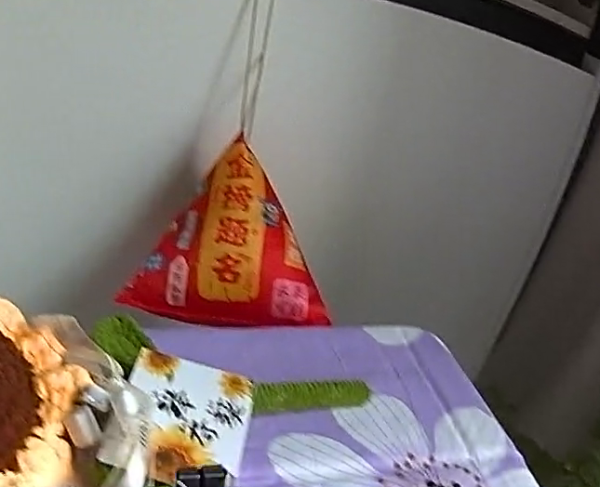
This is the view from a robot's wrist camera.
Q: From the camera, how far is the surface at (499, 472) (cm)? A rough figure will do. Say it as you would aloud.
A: Forty-four centimetres.
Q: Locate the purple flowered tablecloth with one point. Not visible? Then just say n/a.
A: (401, 409)
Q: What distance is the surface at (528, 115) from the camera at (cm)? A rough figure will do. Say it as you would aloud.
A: Seventy-eight centimetres.
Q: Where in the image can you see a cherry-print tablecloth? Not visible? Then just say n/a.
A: n/a
